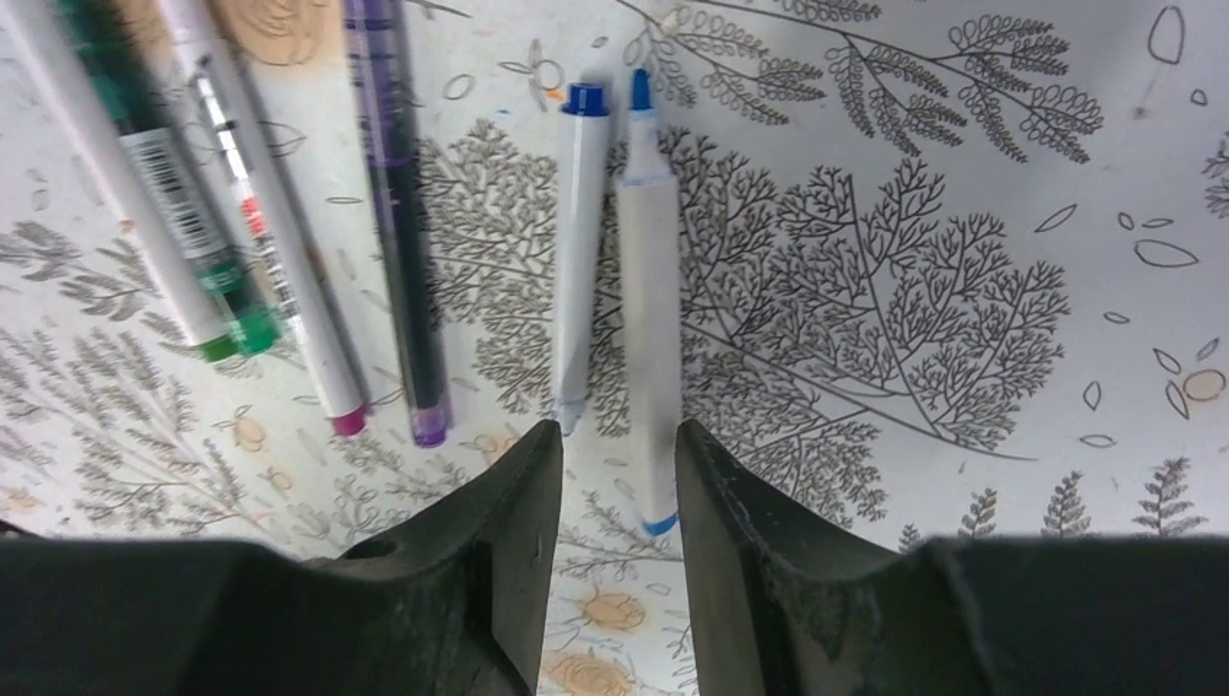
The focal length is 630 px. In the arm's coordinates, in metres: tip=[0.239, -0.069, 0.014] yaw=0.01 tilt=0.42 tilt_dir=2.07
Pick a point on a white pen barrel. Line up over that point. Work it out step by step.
White pen barrel: at (647, 202)
Where the gripper would land: (623, 414)
Gap right in the image ≈ 0.006 m
Gap up in the image ≈ 0.055 m
Image right, in the arm's axes = (cos(yaw), sin(yaw)) = (cos(0.01), sin(0.01)) = (1.000, 0.010)
Image up, in the arm's axes = (-sin(yaw), cos(yaw)) = (-0.010, 1.000)
Move = gap right * image right + gap up * image up = 0.006 * (1.000, 0.010) + 0.055 * (-0.010, 1.000) = (0.005, 0.055) m
Goal = tip + move = (0.239, -0.069) + (0.005, 0.055) = (0.244, -0.014) m
Length of the move = sqrt(0.005^2 + 0.055^2) = 0.055 m
Lined up before moving (within 0.02 m)? 0.055 >= 0.02, so no
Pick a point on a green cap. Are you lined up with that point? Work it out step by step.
Green cap: at (219, 348)
Where the gripper would land: (623, 414)
Gap right in the image ≈ -0.112 m
Gap up in the image ≈ 0.008 m
Image right, in the arm's axes = (cos(yaw), sin(yaw)) = (cos(0.01), sin(0.01)) = (1.000, 0.010)
Image up, in the arm's axes = (-sin(yaw), cos(yaw)) = (-0.010, 1.000)
Move = gap right * image right + gap up * image up = -0.112 * (1.000, 0.010) + 0.008 * (-0.010, 1.000) = (-0.112, 0.007) m
Goal = tip + move = (0.239, -0.069) + (-0.112, 0.007) = (0.127, -0.062) m
Length of the move = sqrt((-0.112)^2 + 0.007^2) = 0.112 m
Lined up (within 0.02 m)? 0.112 >= 0.02, so no
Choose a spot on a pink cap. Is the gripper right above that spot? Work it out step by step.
Pink cap: at (347, 424)
Where the gripper would land: (623, 414)
Gap right in the image ≈ -0.078 m
Gap up in the image ≈ -0.011 m
Image right, in the arm's axes = (cos(yaw), sin(yaw)) = (cos(0.01), sin(0.01)) = (1.000, 0.010)
Image up, in the arm's axes = (-sin(yaw), cos(yaw)) = (-0.010, 1.000)
Move = gap right * image right + gap up * image up = -0.078 * (1.000, 0.010) + (-0.011) * (-0.010, 1.000) = (-0.078, -0.012) m
Goal = tip + move = (0.239, -0.069) + (-0.078, -0.012) = (0.161, -0.081) m
Length of the move = sqrt((-0.078)^2 + (-0.012)^2) = 0.079 m
Lined up (within 0.02 m)? 0.079 >= 0.02, so no
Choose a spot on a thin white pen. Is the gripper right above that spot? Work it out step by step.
Thin white pen: at (202, 51)
Where the gripper would land: (623, 414)
Gap right in the image ≈ -0.089 m
Gap up in the image ≈ 0.082 m
Image right, in the arm's axes = (cos(yaw), sin(yaw)) = (cos(0.01), sin(0.01)) = (1.000, 0.010)
Image up, in the arm's axes = (-sin(yaw), cos(yaw)) = (-0.010, 1.000)
Move = gap right * image right + gap up * image up = -0.089 * (1.000, 0.010) + 0.082 * (-0.010, 1.000) = (-0.090, 0.081) m
Goal = tip + move = (0.239, -0.069) + (-0.090, 0.081) = (0.149, 0.012) m
Length of the move = sqrt((-0.090)^2 + 0.081^2) = 0.121 m
Lined up (within 0.02 m)? 0.121 >= 0.02, so no
